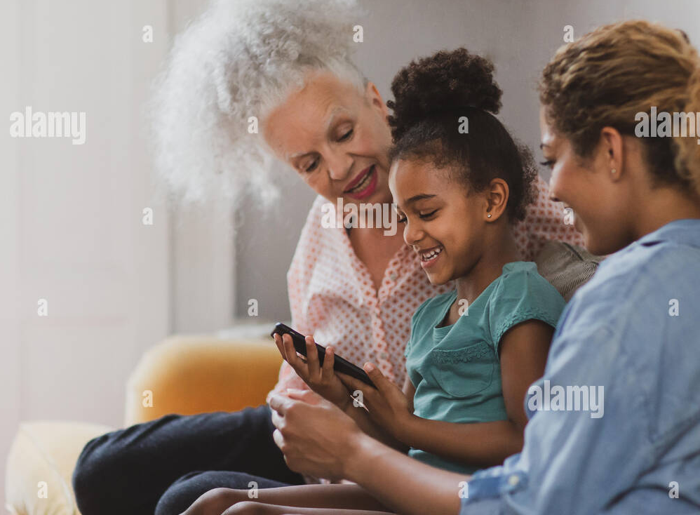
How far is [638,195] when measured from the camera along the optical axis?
0.84 metres

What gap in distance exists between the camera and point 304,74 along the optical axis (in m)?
1.25

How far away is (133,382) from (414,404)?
2.69 feet

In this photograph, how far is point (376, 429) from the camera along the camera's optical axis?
1078 mm

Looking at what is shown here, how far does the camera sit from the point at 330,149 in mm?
1236

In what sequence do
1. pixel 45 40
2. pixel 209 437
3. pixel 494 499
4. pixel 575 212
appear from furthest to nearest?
pixel 45 40
pixel 209 437
pixel 575 212
pixel 494 499

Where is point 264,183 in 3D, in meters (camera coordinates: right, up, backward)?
(-0.17, 0.14, -1.46)

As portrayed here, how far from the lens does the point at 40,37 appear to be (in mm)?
1839

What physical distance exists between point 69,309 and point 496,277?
1292 millimetres

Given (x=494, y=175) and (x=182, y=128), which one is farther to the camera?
(x=182, y=128)

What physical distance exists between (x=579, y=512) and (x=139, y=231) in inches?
62.8

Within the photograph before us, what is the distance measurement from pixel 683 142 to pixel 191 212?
1475 mm

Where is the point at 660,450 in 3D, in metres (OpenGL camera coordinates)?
(0.30, -0.19, -0.72)

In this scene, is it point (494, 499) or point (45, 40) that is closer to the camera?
point (494, 499)

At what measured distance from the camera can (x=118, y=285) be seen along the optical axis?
2018 millimetres

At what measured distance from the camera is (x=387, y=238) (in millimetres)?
1264

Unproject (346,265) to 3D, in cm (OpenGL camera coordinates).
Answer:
(-1, -1, -127)

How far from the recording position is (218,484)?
1.16 metres

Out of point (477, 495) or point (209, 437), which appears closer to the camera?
point (477, 495)

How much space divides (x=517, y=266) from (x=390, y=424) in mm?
273

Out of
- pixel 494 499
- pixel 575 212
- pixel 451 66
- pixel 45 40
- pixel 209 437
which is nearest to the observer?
pixel 494 499

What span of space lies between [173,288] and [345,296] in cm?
96

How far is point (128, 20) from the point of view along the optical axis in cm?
194
